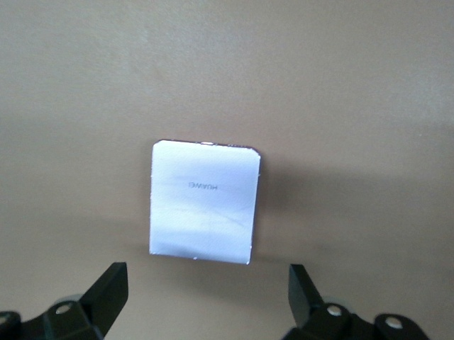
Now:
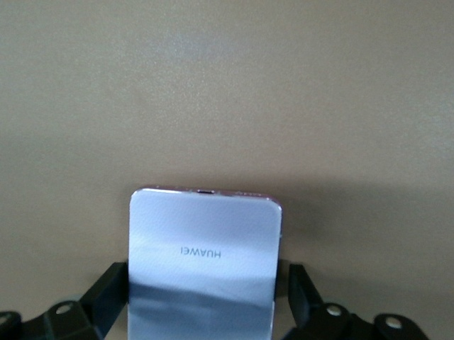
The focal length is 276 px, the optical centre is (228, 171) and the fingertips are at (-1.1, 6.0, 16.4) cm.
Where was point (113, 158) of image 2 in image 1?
[138, 119]
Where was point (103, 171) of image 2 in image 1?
[130, 128]
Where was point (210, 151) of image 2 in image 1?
[210, 115]
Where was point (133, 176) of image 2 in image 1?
[153, 133]
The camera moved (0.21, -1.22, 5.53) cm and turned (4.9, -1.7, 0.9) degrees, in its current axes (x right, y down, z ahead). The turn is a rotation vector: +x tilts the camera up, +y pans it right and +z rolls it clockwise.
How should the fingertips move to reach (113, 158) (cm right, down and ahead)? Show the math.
Match in image 1: (138, 119)
Lens distortion: small
Without the rotation = (138, 119) rotated by (-4.9, 1.7, -0.9) degrees = (147, 145)
Disparity in x = 147 - 113 = 34 px
Pixels from centre = 147 - 228 = -81 px
Depth = (focal length · move right - pixels from centre · move ahead) / disparity = (276 · 0.21 - (-81) · 5.53) / 34 = (57.96 - (-447.93)) / 34 = 505.89 / 34 = 14.9 cm
Right of the camera = (x - centre x) · depth / focal length = (113 - 228) · 14.9 / 276 = -6.2 cm
Down from the camera = (y - centre y) · depth / focal length = (158 - 171) · 14.9 / 276 = -0.7 cm
From the fingertips = (right, down, depth) - fingertips = (-6.2, -0.7, 14.9) - (-1.1, 6.0, 16.4) = (-5.1, -6.7, -1.5) cm
Between the fingers? no
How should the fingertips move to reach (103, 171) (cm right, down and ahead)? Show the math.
Match in image 1: (130, 128)
Lens distortion: small
Without the rotation = (130, 128) rotated by (-4.9, 1.7, -0.9) degrees = (140, 154)
Disparity in x = 140 - 103 = 37 px
Pixels from centre = 140 - 228 = -88 px
Depth = (focal length · move right - pixels from centre · move ahead) / disparity = (276 · 0.21 - (-88) · 5.53) / 37 = (57.96 - (-486.64)) / 37 = 544.6 / 37 = 14.7 cm
Right of the camera = (x - centre x) · depth / focal length = (103 - 228) · 14.7 / 276 = -6.7 cm
Down from the camera = (y - centre y) · depth / focal length = (171 - 171) · 14.7 / 276 = 0.0 cm
From the fingertips = (right, down, depth) - fingertips = (-6.7, 0.0, 14.7) - (-1.1, 6.0, 16.4) = (-5.6, -6.0, -1.7) cm
Between the fingers? no
